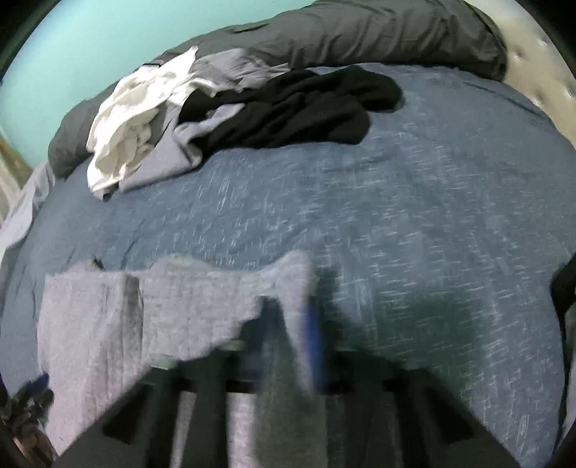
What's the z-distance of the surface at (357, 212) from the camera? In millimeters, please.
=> It's 185 millimeters away.
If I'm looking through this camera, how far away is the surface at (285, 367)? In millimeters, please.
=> Roughly 104 millimeters.
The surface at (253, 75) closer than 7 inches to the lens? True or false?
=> false
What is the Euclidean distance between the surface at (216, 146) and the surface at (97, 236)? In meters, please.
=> Straight line: 0.252 meters.
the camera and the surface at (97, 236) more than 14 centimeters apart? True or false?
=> true
